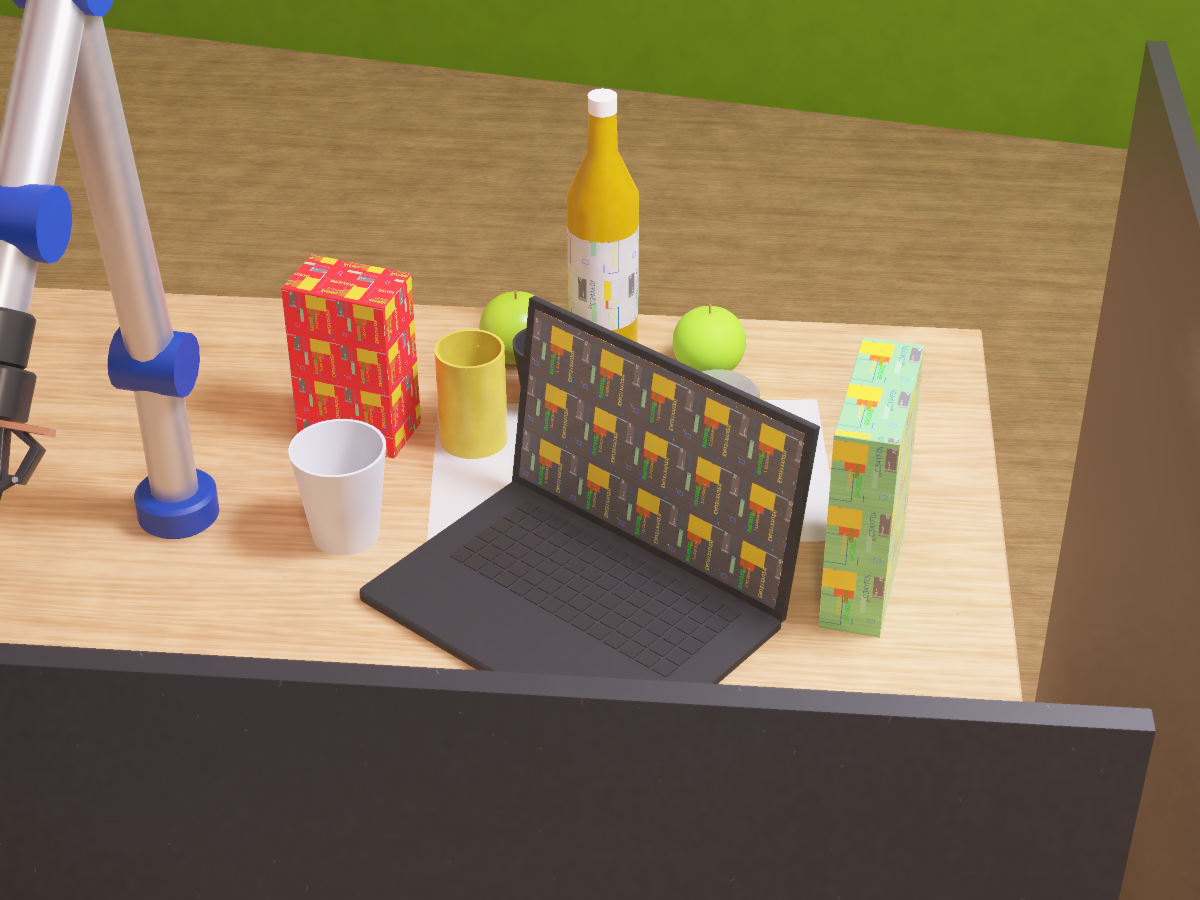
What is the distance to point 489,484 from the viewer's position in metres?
2.06

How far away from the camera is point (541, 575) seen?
192.7 cm

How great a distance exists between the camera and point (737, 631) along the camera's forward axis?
1.86m

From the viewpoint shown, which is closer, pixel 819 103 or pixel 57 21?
pixel 57 21

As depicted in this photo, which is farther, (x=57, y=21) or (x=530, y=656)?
(x=530, y=656)

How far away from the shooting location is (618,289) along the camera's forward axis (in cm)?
218.5

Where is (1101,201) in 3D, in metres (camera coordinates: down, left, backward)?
(-0.509, -1.028, -4.209)

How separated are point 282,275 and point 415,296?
0.903 ft

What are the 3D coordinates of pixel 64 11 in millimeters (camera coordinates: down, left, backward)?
(-343, 419, -1606)

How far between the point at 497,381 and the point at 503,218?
7.049 feet

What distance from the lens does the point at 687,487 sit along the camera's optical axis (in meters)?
1.90

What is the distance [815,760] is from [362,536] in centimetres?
74.8

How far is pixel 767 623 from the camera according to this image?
6.145ft

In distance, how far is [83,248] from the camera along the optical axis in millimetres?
4075

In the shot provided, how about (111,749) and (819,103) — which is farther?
(819,103)

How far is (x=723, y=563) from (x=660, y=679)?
143mm

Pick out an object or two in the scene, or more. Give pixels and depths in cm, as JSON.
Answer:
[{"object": "cup", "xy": [344, 497], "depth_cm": 191.8}, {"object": "laptop", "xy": [617, 522], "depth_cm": 197.0}]

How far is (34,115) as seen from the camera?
5.201 ft
